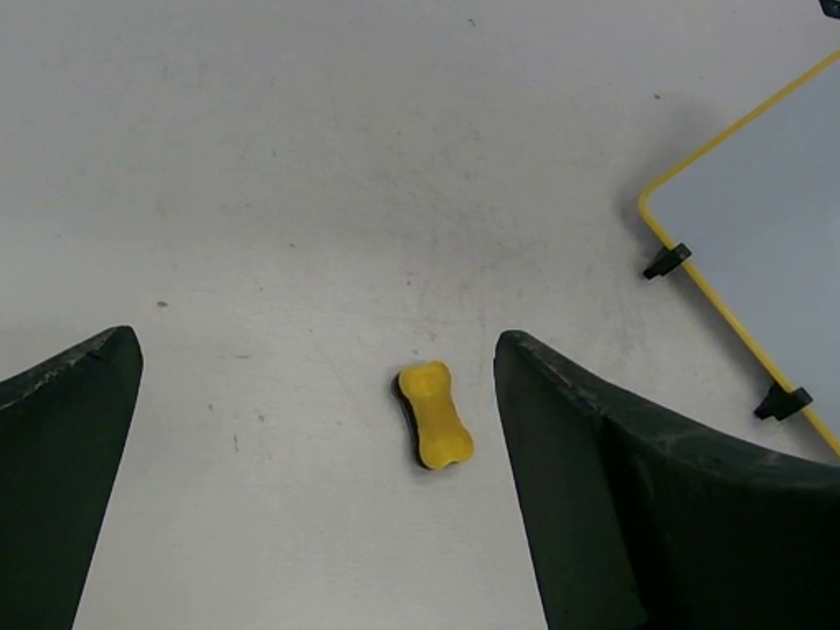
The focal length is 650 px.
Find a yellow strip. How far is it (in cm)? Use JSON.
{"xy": [829, 61], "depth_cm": 51.7}
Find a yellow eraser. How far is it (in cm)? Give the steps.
Pixel: (443, 441)
Edge pixels: (419, 364), (450, 463)
Size in the image = sqrt((450 - 419)^2 + (463 - 364)^2) = 104 px
Real size ≈ 7.1 cm
Depth = focal length * real size / size in the image = 650 * 7.1 / 104 = 44.4 cm
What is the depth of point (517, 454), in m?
0.130
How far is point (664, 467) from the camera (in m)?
0.072
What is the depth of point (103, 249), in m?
0.459
